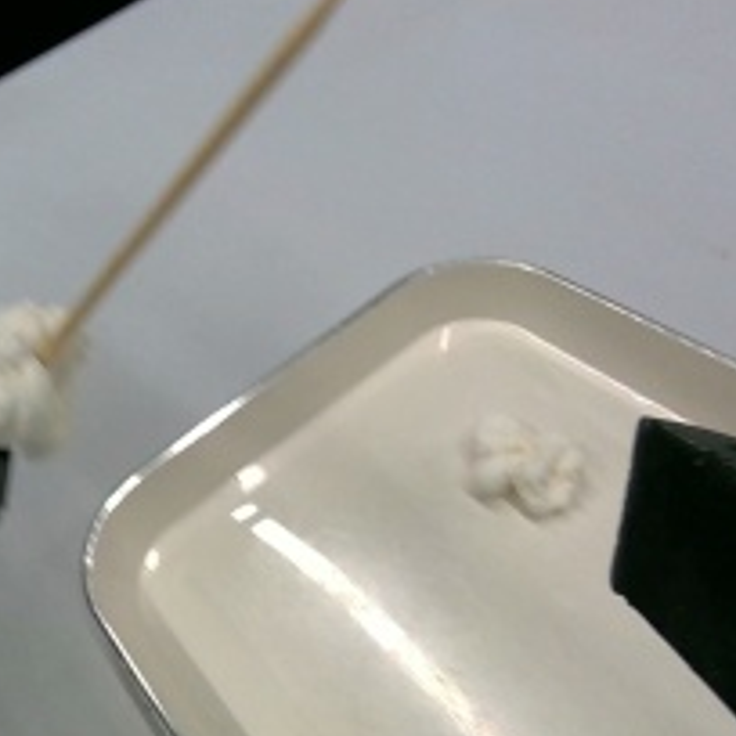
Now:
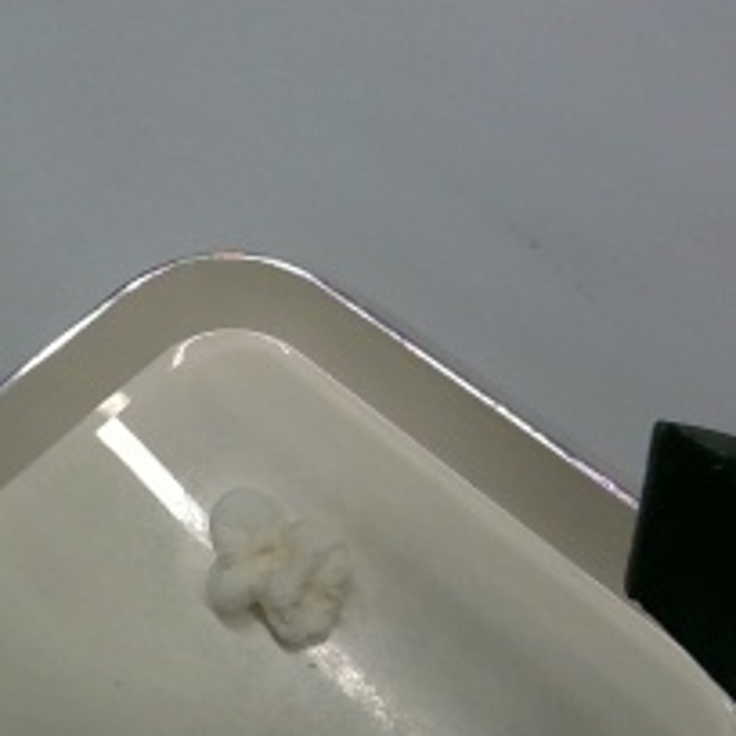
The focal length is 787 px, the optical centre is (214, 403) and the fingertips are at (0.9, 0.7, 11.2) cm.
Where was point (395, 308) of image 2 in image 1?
[606, 292]
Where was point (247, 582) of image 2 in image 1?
[503, 468]
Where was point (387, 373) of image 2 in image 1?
[602, 336]
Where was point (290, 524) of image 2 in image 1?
[534, 434]
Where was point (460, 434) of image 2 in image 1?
[665, 371]
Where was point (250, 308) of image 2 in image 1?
[489, 300]
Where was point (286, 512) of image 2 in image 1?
[530, 427]
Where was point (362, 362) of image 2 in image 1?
[581, 332]
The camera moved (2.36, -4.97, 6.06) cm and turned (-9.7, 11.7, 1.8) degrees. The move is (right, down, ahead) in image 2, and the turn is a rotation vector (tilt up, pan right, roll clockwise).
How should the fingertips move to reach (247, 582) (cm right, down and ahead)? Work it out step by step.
Match in image 1: (503, 468)
Lens distortion: small
Without the rotation = (503, 468) rotated by (9.7, -11.7, -1.8) degrees = (331, 328)
Disparity in y = 328 - 582 = -254 px
Pixels from centre = 328 - 403 = -75 px
Depth = (focal length · move down - pixels from centre · move ahead) / disparity = (787 · (-4.97) - (-75) · 6.06) / (-254) = (-3911.39 - (-454.5)) / (-254) = -3456.89 / (-254) = 13.6 cm
Right of the camera = (x - centre x) · depth / focal length = (247 - 214) · 13.6 / 787 = 0.6 cm
Down from the camera = (y - centre y) · depth / focal length = (582 - 403) · 13.6 / 787 = 3.1 cm
From the fingertips = (right, down, depth) - fingertips = (0.6, 3.1, 13.6) - (0.9, 0.7, 11.2) = (-0.3, 2.4, 2.4) cm
Between the fingers? no
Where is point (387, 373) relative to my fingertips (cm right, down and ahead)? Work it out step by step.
Match in image 1: (602, 336)
Lens distortion: small
Without the rotation = (602, 336) rotated by (9.7, -11.7, -1.8) degrees = (422, 199)
Disparity in y = 199 - 373 = -174 px
Pixels from centre = 199 - 403 = -204 px
Depth = (focal length · move down - pixels from centre · move ahead) / disparity = (787 · (-4.97) - (-204) · 6.06) / (-174) = (-3911.39 - (-1236.24)) / (-174) = -2675.15 / (-174) = 15.4 cm
Right of the camera = (x - centre x) · depth / focal length = (387 - 214) · 15.4 / 787 = 3.4 cm
Down from the camera = (y - centre y) · depth / focal length = (373 - 403) · 15.4 / 787 = -0.6 cm
From the fingertips = (right, down, depth) - fingertips = (3.4, -0.6, 15.4) - (0.9, 0.7, 11.2) = (2.5, -1.3, 4.2) cm
Between the fingers? no
